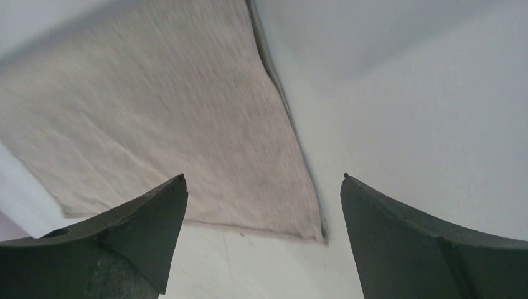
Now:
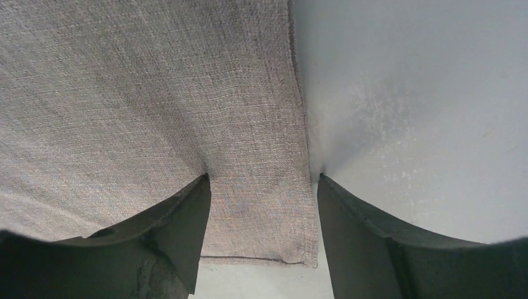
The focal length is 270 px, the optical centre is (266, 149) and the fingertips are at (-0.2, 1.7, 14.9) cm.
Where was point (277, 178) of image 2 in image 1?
[279, 150]
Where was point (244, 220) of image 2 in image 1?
[267, 191]
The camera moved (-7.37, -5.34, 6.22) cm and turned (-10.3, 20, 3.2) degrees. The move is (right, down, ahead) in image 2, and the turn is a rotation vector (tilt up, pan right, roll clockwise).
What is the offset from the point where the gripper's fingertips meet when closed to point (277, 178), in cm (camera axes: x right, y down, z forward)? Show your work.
Same point in image 1: (279, 150)
Lens distortion: small
Without the rotation = (279, 150) rotated by (10.3, -20, -3.2) degrees = (180, 101)
Disparity in x = 180 - 277 = -97 px
Pixels from centre = 180 - 266 = -86 px
Depth = (focal length * move right - pixels from centre * move ahead) / disparity = (270 * (-7.37) - (-86) * 6.22) / (-97) = (-1989.9 - (-534.92)) / (-97) = -1454.98 / (-97) = 15.0 cm
Right of the camera = (x - centre x) * depth / focal length = (277 - 266) * 15.0 / 270 = 0.6 cm
Down from the camera = (y - centre y) * depth / focal length = (178 - 149) * 15.0 / 270 = 1.6 cm
Offset = (right, down, depth) - fingertips = (0.6, 1.6, 15.0) - (-0.2, 1.7, 14.9) = (0.8, -0.1, 0.1) cm
Between the fingers? yes
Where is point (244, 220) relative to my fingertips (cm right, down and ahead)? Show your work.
Same point in image 1: (267, 191)
Lens distortion: small
Without the rotation = (267, 191) rotated by (10.3, -20, -3.2) degrees = (170, 145)
Disparity in y = 145 - 220 = -75 px
Pixels from centre = 145 - 149 = -4 px
Depth = (focal length * move down - pixels from centre * move ahead) / disparity = (270 * (-5.34) - (-4) * 6.22) / (-75) = (-1441.8 - (-24.88)) / (-75) = -1416.92 / (-75) = 18.9 cm
Right of the camera = (x - centre x) * depth / focal length = (244 - 266) * 18.9 / 270 = -1.5 cm
Down from the camera = (y - centre y) * depth / focal length = (220 - 149) * 18.9 / 270 = 5.0 cm
Offset = (right, down, depth) - fingertips = (-1.5, 5.0, 18.9) - (-0.2, 1.7, 14.9) = (-1.3, 3.3, 4.0) cm
Between the fingers? no
